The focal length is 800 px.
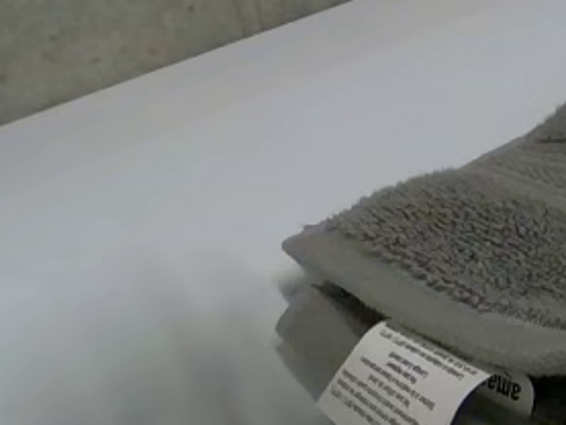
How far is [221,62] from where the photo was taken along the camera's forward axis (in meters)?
0.61

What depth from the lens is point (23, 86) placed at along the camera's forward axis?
2.004 feet

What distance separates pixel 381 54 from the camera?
1.714ft

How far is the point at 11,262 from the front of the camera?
1.271 feet

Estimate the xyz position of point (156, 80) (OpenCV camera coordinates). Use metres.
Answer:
(-0.097, -0.102, 0.614)

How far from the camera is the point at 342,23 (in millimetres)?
622

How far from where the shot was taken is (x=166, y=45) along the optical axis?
2.106ft

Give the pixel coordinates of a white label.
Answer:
(423,397)

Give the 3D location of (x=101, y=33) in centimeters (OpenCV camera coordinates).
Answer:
(-14.1, -13.9, 61.9)

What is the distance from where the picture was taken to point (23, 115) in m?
0.62

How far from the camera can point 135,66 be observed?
2.095ft
